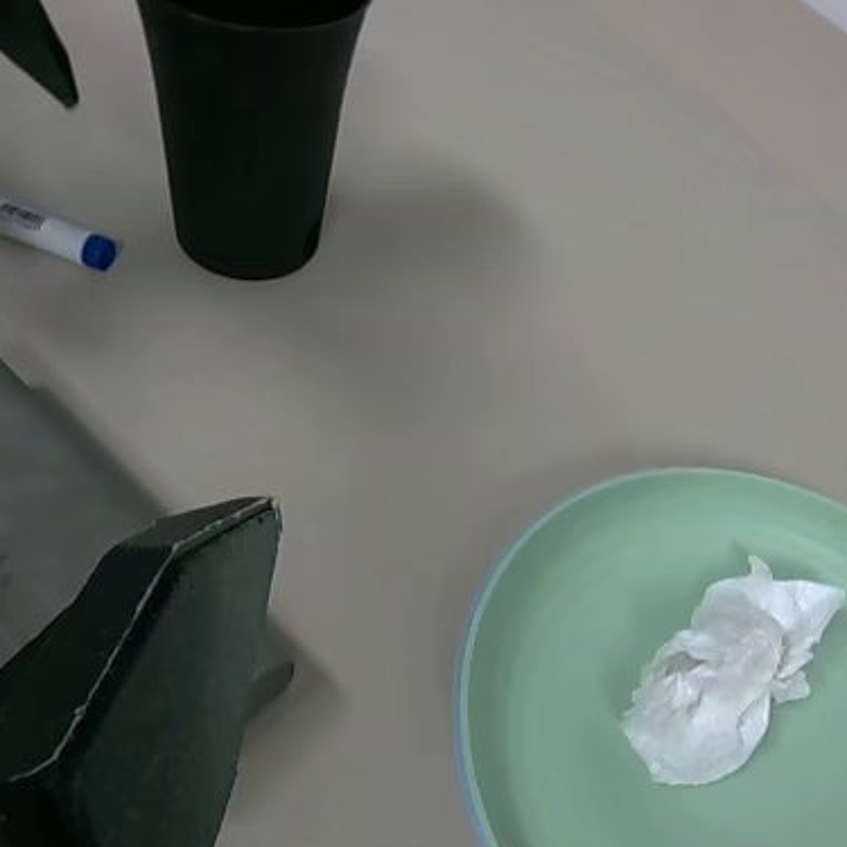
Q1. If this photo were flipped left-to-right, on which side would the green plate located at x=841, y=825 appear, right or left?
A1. left

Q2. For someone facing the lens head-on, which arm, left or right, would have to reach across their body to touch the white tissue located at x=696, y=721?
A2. right

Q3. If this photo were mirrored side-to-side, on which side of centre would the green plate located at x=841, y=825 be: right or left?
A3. left

